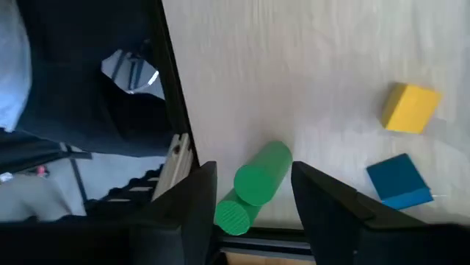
### With y pointing up, when moving the mouse from the blue cube near column 398, row 180 to the yellow cube near column 410, row 108, is the vertical offset negative or positive?
Positive.

### Cutting away the image from the bottom up, is the blue cube near column 398, row 180 gone before the yellow cube near column 410, row 108?
Yes.

### Could the gripper sweep through the whole right half of the photo and hit the blue cube near column 398, row 180?
Yes.

